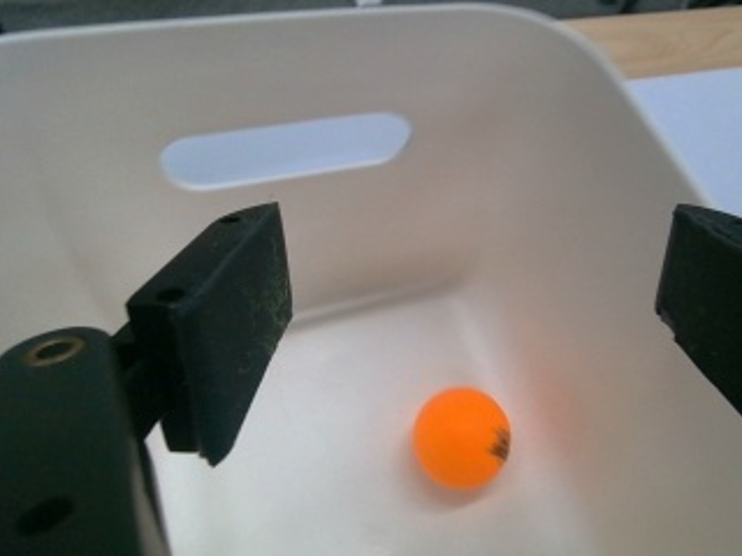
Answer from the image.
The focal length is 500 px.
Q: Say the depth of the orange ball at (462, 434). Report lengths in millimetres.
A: around 207 millimetres
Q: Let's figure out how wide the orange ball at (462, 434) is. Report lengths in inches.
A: around 1.6 inches
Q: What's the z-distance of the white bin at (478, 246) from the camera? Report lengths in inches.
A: around 9.5 inches
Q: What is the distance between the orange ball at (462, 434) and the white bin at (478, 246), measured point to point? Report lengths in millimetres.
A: around 86 millimetres
